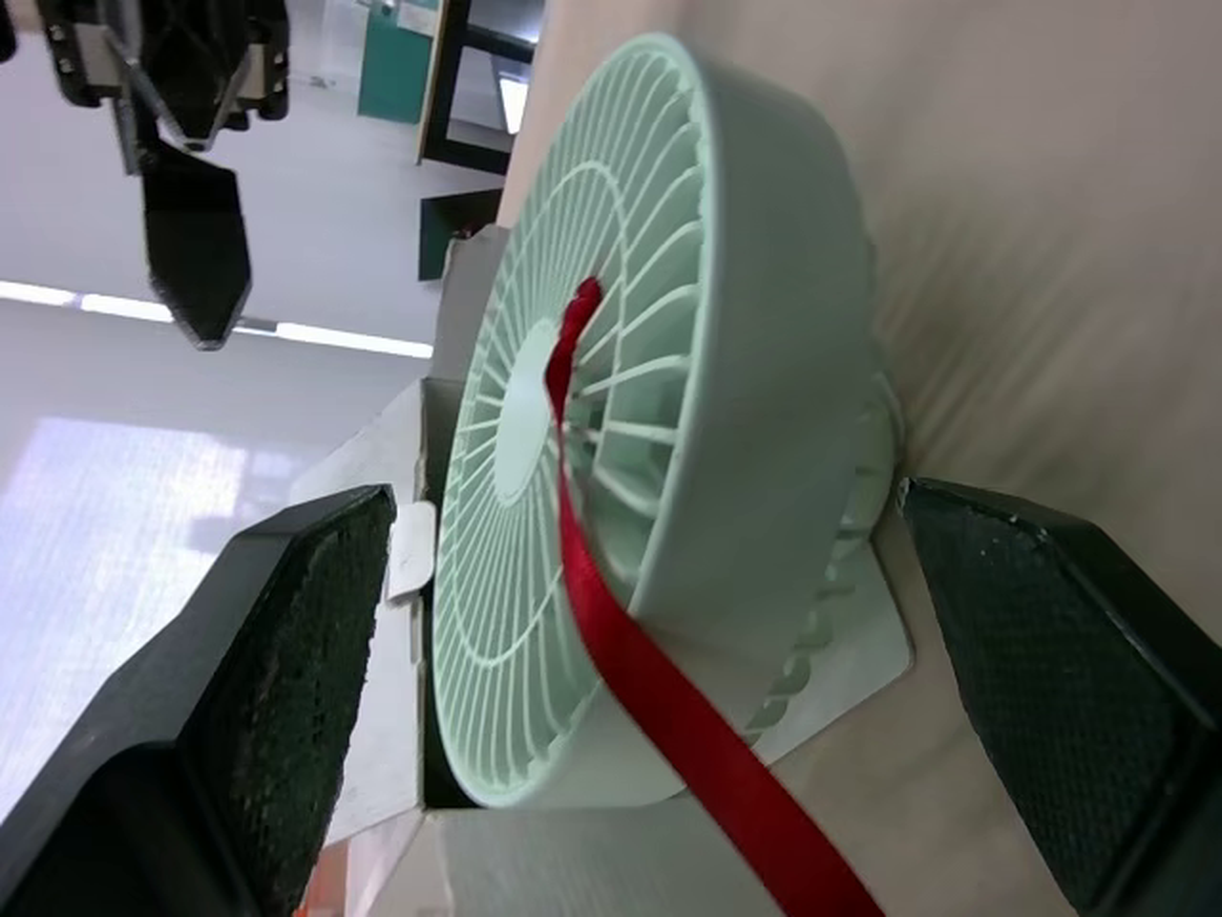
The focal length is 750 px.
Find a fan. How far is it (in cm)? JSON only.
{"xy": [732, 430], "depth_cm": 9.2}
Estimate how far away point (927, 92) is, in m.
0.163
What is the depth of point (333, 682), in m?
0.078
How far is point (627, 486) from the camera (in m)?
0.104
